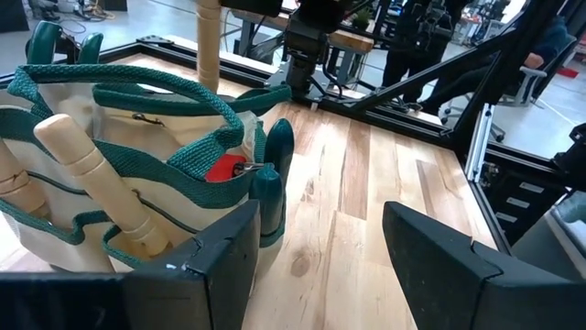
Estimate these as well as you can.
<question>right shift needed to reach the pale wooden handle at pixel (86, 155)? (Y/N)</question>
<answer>N</answer>
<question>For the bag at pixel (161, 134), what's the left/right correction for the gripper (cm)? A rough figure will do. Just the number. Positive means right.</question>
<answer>-9</answer>
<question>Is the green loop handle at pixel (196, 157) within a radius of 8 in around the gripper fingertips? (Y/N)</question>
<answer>Y</answer>
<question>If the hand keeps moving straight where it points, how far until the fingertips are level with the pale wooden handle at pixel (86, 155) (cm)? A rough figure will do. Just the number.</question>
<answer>3</answer>
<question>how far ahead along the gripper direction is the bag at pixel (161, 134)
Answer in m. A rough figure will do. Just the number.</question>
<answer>0.07</answer>
